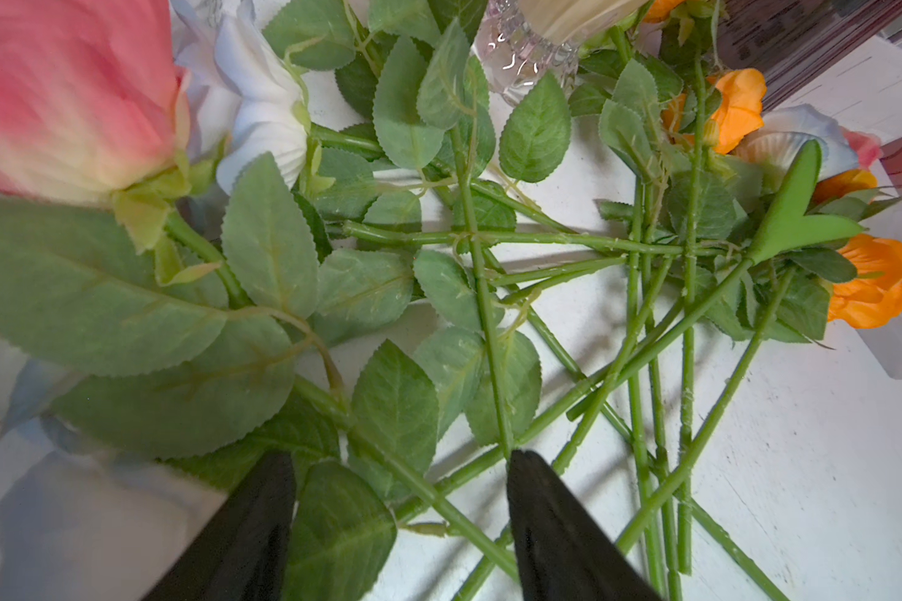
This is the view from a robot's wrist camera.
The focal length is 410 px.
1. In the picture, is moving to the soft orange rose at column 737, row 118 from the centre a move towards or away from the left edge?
Away from.
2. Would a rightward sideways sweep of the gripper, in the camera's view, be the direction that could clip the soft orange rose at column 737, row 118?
Yes.
